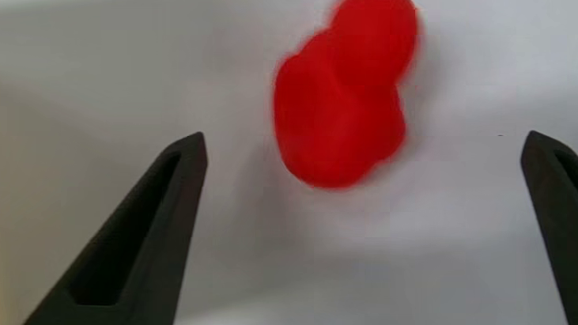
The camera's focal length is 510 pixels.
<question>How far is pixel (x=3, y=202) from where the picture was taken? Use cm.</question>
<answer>15.4 centimeters</answer>
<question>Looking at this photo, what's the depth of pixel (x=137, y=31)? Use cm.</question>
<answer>17.7 centimeters</answer>
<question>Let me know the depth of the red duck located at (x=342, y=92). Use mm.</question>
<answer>158 millimeters</answer>
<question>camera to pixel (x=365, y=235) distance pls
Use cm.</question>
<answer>17.9 centimeters</answer>
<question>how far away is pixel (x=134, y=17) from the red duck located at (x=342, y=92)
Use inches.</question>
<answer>3.1 inches</answer>
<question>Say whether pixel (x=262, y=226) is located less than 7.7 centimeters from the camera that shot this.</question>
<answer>no</answer>
